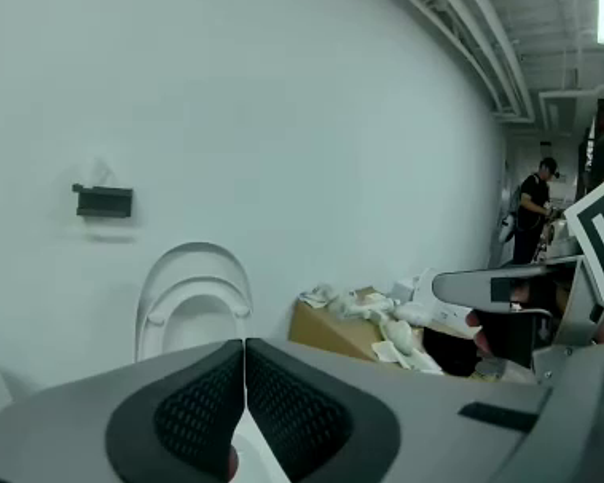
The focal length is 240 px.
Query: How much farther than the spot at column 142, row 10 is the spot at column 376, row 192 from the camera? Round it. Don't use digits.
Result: eighty-two centimetres
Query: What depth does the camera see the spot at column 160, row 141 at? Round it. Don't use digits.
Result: sixty-two centimetres
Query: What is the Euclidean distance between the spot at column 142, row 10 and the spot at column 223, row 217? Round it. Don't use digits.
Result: seventy-seven centimetres
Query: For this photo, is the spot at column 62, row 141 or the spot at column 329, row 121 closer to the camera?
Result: the spot at column 62, row 141
